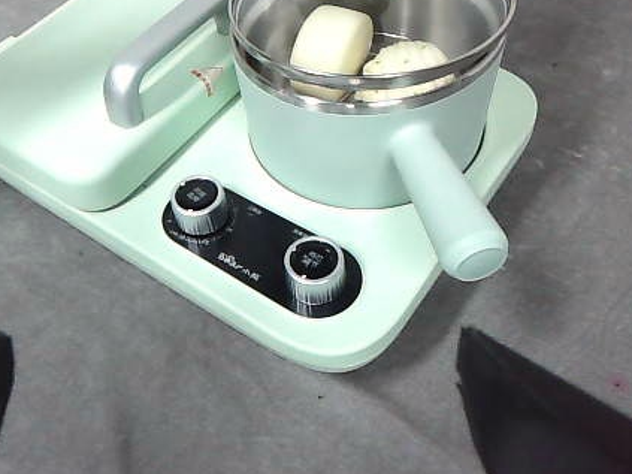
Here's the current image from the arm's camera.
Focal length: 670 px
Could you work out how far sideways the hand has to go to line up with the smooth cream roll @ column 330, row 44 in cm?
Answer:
5.7 cm right, roughly.
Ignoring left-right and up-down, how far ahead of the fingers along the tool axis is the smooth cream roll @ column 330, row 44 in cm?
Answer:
30.4 cm more.
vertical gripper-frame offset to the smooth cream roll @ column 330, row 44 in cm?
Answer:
Nudge it 0.8 cm up.
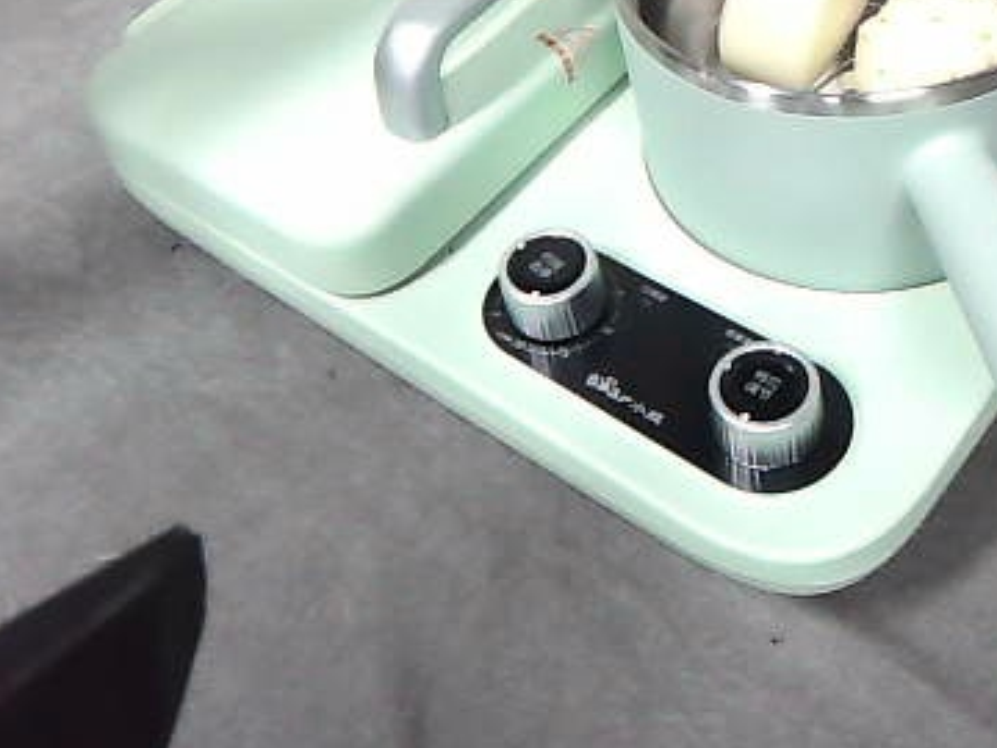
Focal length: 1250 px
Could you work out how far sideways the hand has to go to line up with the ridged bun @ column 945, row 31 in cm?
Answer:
10.1 cm right, roughly.
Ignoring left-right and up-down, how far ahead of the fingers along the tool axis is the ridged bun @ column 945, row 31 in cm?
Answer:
28.1 cm more.
